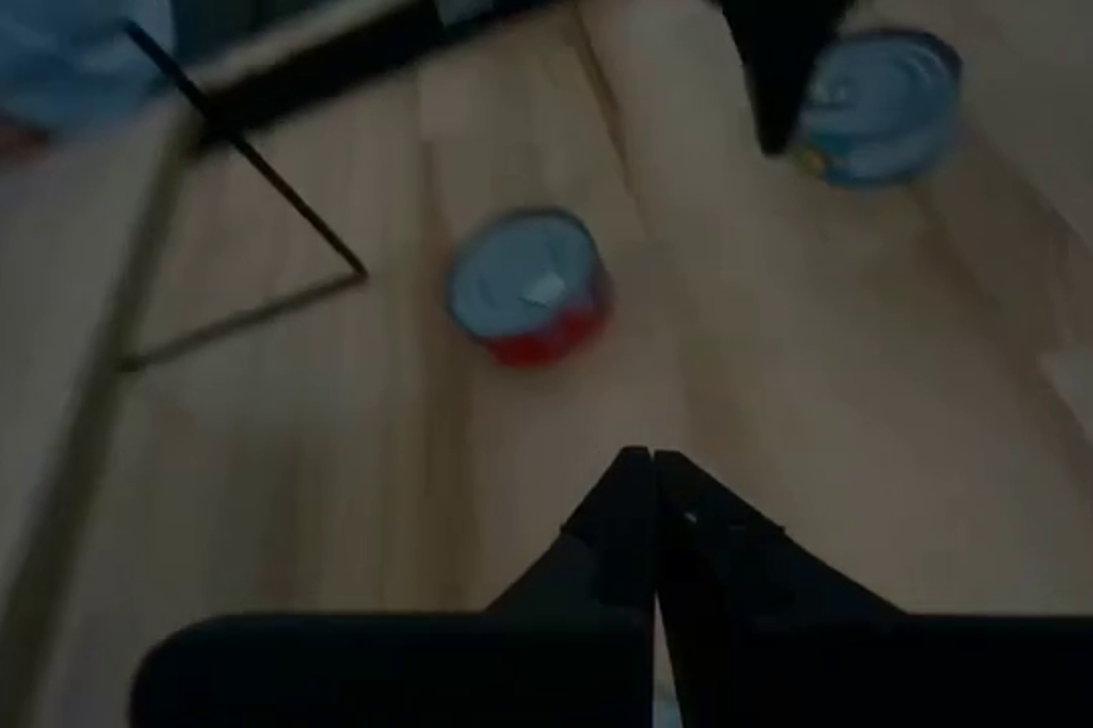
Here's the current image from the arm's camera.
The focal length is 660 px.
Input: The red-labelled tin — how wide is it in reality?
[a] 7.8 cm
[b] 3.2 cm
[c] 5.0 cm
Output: [a]
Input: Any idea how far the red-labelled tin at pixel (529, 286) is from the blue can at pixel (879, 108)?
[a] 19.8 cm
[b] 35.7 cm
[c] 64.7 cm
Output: [a]
